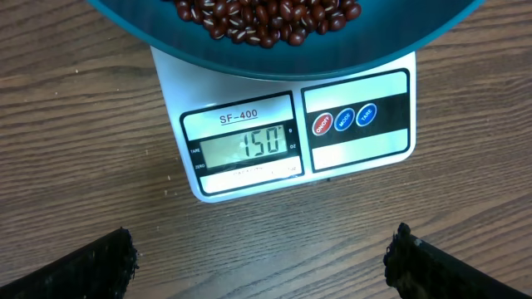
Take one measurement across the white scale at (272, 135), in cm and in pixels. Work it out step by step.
Actual span ~ 15.7 cm
Edges: (172, 125), (415, 129)
Span in the image = sqrt((415 - 172)**2 + (129 - 125)**2) = 243 px
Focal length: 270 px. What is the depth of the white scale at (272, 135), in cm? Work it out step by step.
Depth = focal length * actual span / span in the image = 270 * 15.7 / 243 = 17.4 cm
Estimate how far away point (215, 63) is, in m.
0.08
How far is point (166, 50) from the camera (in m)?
0.08
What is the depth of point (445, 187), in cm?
20.8
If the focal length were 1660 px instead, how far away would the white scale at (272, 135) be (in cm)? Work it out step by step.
Depth = focal length * actual span / span in the image = 1660 * 15.7 / 243 = 107.3 cm
